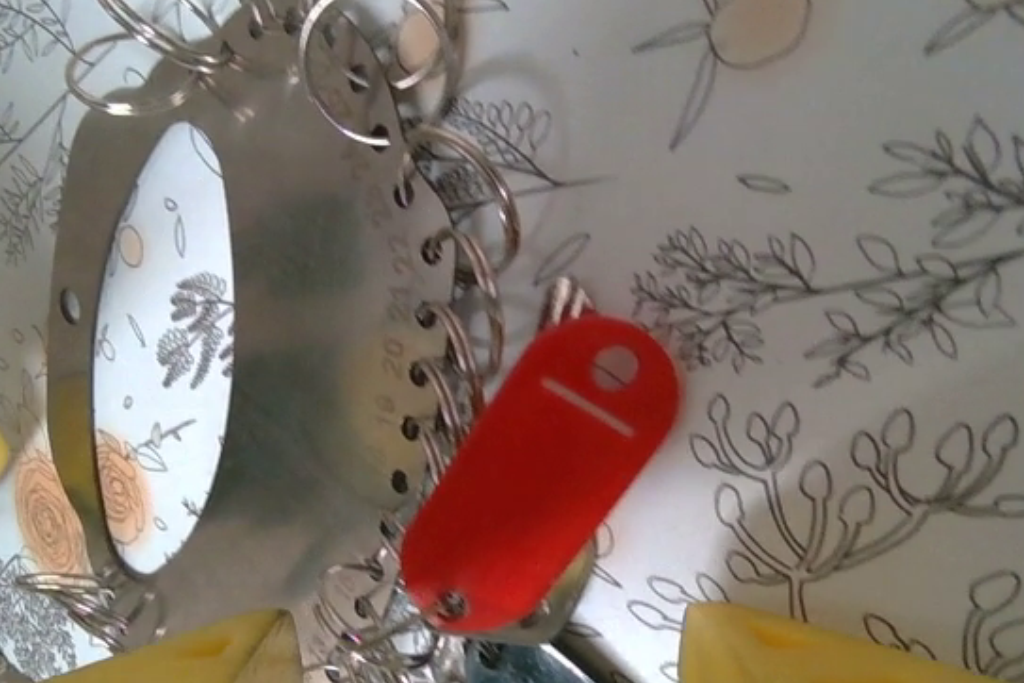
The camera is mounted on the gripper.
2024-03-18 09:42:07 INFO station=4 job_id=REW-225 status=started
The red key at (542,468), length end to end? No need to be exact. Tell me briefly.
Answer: It measures roughly 50 mm.
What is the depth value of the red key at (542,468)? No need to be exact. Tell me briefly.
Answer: I'd say 95 mm.
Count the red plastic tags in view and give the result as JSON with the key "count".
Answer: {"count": 1}
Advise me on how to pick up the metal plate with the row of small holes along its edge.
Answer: Grip it through the long oval opening and lift slowly, so the rings hanging from it don't snag.
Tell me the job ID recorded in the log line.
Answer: The job ID in the log line is REW-225.
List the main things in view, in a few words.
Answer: Metal plate, metal rings, red plastic tag, patterned surface, yellow gripper tips
